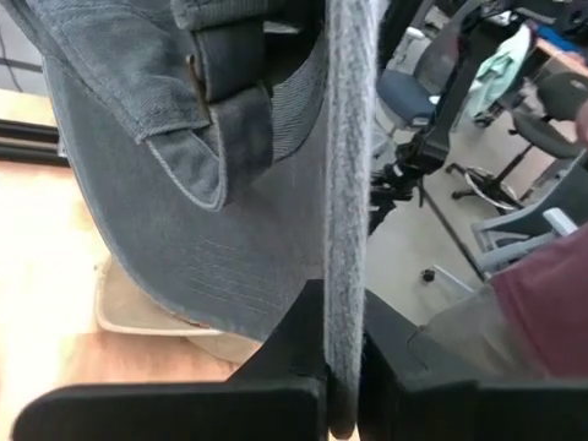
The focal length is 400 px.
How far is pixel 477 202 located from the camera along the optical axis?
118.52 inches

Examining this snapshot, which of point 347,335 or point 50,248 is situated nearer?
point 347,335

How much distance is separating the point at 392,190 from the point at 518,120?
7.560ft

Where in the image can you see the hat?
(179, 184)

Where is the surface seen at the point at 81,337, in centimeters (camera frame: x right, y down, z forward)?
(-24.2, 13.3, 44.6)

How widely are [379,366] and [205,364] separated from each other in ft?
1.500

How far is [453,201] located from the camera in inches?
113.74

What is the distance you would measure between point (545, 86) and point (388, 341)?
11.109 feet

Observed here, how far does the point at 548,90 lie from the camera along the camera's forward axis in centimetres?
278.7

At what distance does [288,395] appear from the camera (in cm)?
3.5

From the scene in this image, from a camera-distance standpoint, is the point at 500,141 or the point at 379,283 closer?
the point at 379,283

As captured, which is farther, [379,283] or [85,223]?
[379,283]

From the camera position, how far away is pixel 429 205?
2721 millimetres

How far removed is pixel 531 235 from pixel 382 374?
1.762 metres

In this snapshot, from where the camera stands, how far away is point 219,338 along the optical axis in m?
0.472

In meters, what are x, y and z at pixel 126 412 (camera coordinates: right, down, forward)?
(-0.015, 0.017, 0.035)

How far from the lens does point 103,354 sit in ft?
1.452

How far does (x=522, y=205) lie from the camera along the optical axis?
2.961m
